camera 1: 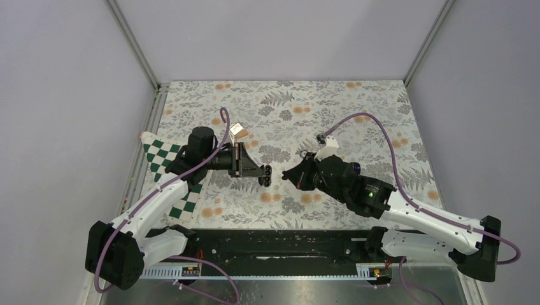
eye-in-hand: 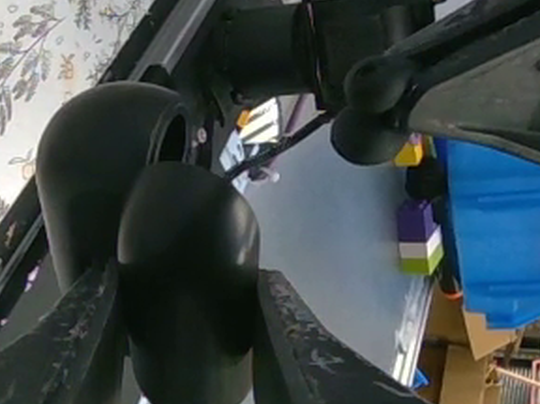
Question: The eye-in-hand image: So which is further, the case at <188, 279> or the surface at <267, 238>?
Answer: the surface at <267, 238>

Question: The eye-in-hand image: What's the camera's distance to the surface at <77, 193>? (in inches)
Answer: 5.3 inches

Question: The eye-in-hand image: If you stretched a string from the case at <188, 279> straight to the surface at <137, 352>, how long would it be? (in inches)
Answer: 0.9 inches

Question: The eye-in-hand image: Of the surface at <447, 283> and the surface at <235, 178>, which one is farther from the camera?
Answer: the surface at <447, 283>

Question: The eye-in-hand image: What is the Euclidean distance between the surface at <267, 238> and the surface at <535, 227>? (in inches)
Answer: 16.3 inches

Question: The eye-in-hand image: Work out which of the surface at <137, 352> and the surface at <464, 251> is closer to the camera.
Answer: the surface at <137, 352>

